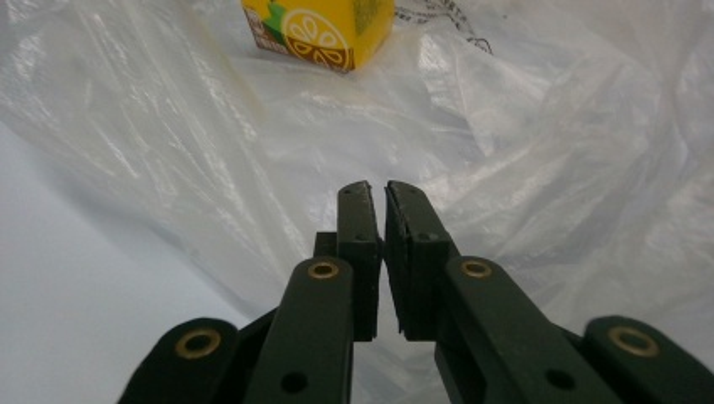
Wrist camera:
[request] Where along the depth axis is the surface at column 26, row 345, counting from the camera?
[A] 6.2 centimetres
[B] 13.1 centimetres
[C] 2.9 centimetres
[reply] [B] 13.1 centimetres
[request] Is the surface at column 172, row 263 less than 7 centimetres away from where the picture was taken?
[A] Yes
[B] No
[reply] [B] No
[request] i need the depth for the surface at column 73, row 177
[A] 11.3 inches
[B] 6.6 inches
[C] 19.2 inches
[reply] [B] 6.6 inches
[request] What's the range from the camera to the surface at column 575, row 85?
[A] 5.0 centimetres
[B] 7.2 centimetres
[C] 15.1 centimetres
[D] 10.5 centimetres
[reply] [C] 15.1 centimetres
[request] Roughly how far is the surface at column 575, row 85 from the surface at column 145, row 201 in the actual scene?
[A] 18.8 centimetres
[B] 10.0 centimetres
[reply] [A] 18.8 centimetres
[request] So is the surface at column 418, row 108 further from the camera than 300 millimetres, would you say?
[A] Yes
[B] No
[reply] [B] No
